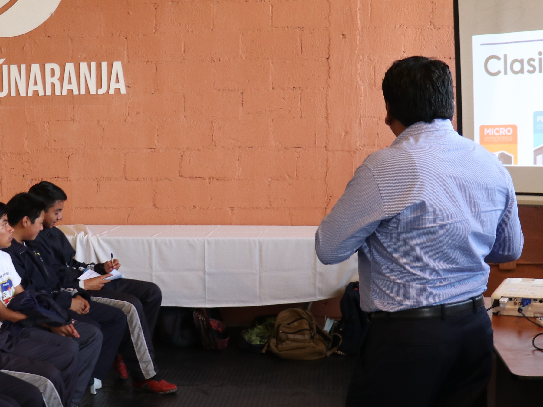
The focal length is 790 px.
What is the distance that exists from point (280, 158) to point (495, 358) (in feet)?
5.92

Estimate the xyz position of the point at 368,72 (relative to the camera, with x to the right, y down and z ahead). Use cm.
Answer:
(58, -80, 493)

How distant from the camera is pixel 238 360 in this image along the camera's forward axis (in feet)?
14.7

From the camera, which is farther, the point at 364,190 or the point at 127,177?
the point at 127,177

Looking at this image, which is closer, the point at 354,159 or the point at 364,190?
the point at 364,190

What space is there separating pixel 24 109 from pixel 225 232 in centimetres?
163

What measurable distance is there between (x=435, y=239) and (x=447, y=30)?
3126mm

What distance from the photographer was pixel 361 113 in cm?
494

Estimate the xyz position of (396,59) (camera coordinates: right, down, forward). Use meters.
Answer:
(0.72, -0.84, 4.75)

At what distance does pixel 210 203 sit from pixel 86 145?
915 mm

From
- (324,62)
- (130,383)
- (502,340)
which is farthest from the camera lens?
(324,62)

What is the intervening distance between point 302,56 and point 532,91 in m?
1.34

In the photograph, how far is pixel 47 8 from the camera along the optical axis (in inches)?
199

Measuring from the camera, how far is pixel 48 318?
3.28m

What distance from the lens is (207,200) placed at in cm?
506

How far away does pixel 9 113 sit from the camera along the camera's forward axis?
5.13 m

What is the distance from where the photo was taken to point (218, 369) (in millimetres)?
4302

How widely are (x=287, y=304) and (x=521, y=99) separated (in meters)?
1.72

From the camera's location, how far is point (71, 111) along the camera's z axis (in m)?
5.09

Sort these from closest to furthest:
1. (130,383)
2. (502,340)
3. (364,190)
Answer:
(364,190) < (502,340) < (130,383)

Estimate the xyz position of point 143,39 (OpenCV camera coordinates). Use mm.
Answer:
(-825, -1056, 5014)

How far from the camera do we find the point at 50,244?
4119 millimetres

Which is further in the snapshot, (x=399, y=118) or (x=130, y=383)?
(x=130, y=383)
